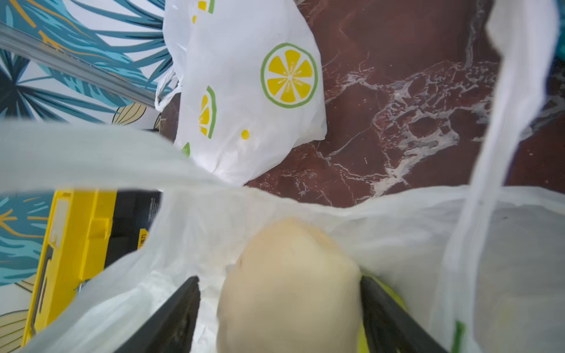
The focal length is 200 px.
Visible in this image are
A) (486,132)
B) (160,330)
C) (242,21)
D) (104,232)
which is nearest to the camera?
(160,330)

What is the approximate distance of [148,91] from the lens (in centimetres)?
60.3

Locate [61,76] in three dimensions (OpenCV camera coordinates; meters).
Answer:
(-0.520, -0.218, 0.475)

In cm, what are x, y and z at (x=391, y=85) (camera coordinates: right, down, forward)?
(13.7, -9.9, 23.9)

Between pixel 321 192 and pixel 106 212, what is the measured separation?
0.338m

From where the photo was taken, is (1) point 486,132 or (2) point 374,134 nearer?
(1) point 486,132

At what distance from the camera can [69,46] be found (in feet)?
1.476

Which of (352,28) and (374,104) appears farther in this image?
(352,28)

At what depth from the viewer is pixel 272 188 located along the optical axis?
0.314m

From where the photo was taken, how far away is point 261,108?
0.789ft

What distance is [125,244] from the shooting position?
0.341 meters

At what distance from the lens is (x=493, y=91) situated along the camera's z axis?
0.616 ft

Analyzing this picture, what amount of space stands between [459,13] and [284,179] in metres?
0.266

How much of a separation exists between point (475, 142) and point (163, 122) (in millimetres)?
647

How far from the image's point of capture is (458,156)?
19.5 cm

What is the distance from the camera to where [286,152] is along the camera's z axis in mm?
249

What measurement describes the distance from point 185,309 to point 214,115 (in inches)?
8.88
